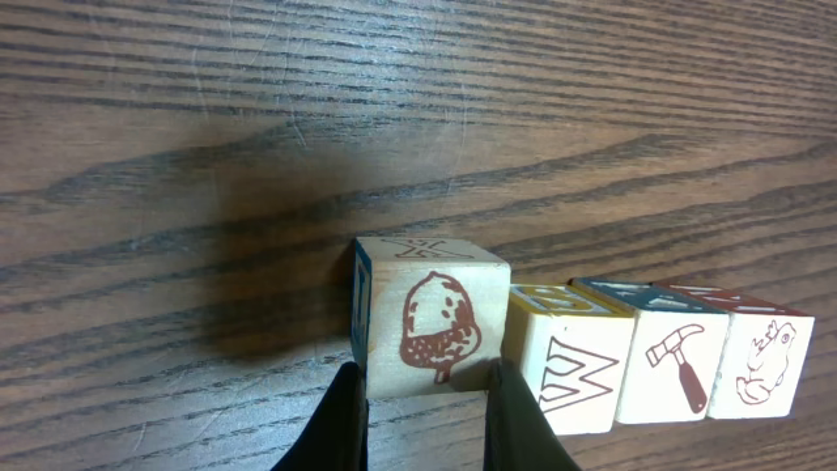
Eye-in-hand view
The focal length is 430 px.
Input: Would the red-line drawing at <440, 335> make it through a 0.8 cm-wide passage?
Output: nope
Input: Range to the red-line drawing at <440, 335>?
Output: Roughly 8.8 cm.
